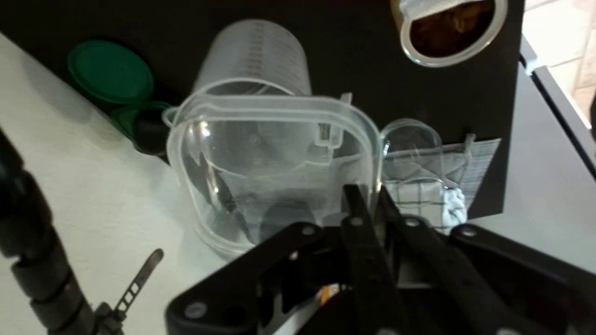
0.06 m — is the surface at (224, 272) closer than that to the camera?
(1) No (2) Yes
1
How far away does the surface at (394, 135) sit from the point where this was shot?
(1) 0.977 m (2) 0.673 m (3) 0.464 m (4) 1.418 m
3
Estimate how far from the lens the surface at (42, 128) is.
(1) 0.244 m (2) 0.771 m (3) 0.434 m
3
Distance of the surface at (470, 32) from the lens?
(1) 0.454 m (2) 0.298 m
2
Tell me the distance between the surface at (470, 32) and the surface at (216, 290).
(1) 0.625 m (2) 0.308 m
2
